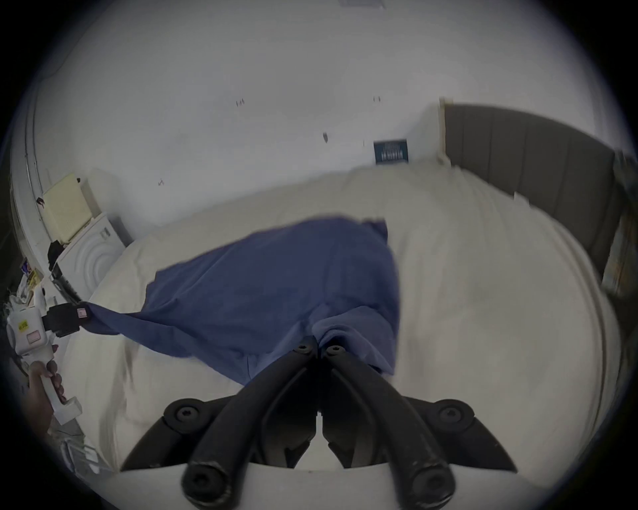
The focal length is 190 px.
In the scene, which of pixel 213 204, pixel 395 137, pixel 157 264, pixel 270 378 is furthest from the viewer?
pixel 213 204

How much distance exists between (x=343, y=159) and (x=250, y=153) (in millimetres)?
459

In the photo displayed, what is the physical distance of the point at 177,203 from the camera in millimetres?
929

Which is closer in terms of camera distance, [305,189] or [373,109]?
[305,189]

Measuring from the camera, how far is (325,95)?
64.4 centimetres

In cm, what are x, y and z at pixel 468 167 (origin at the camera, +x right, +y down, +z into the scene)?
(59.8, -35.3, 54.8)

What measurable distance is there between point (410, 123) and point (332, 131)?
0.401 metres

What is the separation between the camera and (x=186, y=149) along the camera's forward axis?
0.737m

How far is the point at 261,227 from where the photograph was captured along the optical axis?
458mm

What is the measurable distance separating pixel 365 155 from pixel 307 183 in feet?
1.321

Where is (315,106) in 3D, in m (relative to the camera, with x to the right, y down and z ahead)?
(-0.015, -0.668, 0.680)

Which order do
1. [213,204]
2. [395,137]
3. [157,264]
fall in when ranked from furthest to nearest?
[213,204] > [395,137] > [157,264]

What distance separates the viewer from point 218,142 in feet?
2.439

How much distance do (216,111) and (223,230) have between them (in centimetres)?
66.0

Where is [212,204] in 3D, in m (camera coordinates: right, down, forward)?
(-0.615, -0.296, 0.955)

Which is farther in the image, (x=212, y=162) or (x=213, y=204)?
(x=213, y=204)

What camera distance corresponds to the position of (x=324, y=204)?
47.1cm

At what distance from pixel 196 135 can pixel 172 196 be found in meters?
0.418

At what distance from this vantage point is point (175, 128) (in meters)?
0.647

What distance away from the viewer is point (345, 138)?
2.559ft

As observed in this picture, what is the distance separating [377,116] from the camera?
2.313 ft

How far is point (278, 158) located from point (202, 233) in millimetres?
526

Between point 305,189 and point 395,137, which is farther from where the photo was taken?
point 395,137
